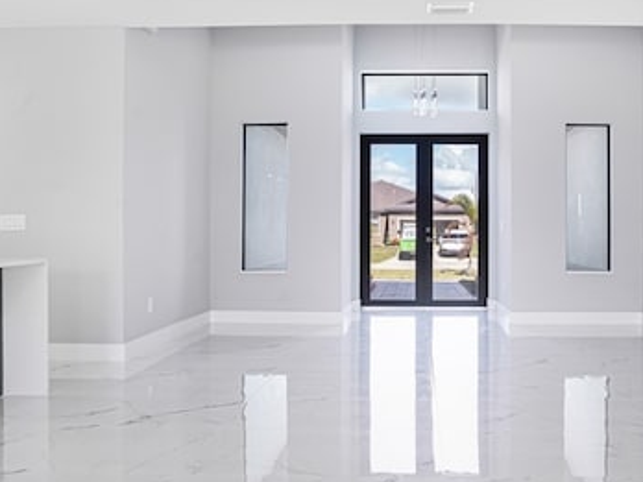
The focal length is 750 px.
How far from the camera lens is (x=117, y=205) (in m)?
5.76

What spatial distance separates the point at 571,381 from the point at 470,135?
17.7ft

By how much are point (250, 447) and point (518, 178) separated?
5.21 meters

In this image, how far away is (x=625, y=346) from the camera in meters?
6.24

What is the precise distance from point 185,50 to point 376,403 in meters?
4.29

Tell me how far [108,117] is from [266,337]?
249cm

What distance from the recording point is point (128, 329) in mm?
5895

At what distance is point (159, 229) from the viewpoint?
259 inches

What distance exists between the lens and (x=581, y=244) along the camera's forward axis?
25.4ft

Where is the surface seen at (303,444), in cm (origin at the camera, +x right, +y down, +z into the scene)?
(-8, 93, 344)

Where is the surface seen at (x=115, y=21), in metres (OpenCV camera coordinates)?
(-1.45, -1.57, 5.60)

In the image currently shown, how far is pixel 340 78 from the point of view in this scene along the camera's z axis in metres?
8.14

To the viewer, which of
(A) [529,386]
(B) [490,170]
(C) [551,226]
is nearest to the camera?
(A) [529,386]

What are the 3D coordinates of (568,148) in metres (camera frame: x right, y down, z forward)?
(2.64, -0.99, 7.78)

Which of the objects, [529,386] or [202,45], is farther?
[202,45]

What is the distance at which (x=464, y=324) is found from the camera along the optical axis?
795 cm

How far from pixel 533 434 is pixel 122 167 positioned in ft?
12.1

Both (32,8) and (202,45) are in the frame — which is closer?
(32,8)

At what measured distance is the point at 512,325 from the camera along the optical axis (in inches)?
297

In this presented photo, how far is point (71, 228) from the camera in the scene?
5.83 meters

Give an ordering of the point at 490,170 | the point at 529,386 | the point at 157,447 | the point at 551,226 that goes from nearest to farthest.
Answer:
the point at 157,447
the point at 529,386
the point at 551,226
the point at 490,170

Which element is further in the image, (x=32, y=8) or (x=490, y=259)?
(x=490, y=259)

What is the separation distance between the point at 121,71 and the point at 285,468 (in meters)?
3.69
